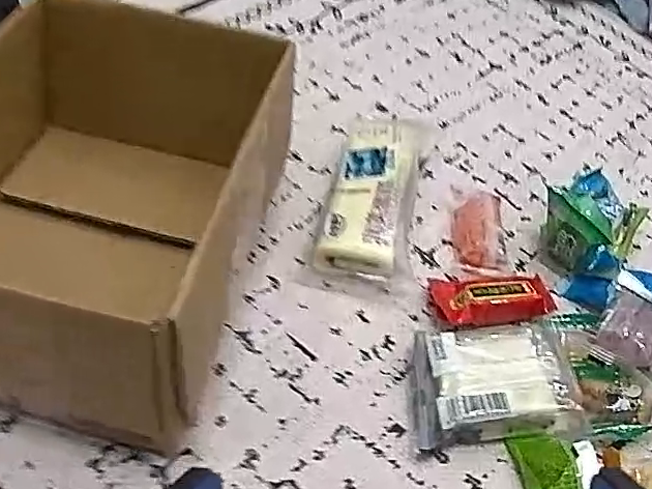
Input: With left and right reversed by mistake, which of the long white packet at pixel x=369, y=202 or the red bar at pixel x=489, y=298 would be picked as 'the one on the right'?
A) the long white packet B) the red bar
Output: A
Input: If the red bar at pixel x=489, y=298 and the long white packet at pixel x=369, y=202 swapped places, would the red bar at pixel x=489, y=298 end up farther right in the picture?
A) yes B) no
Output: B
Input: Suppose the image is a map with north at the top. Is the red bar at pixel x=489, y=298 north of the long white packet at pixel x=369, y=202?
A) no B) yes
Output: A
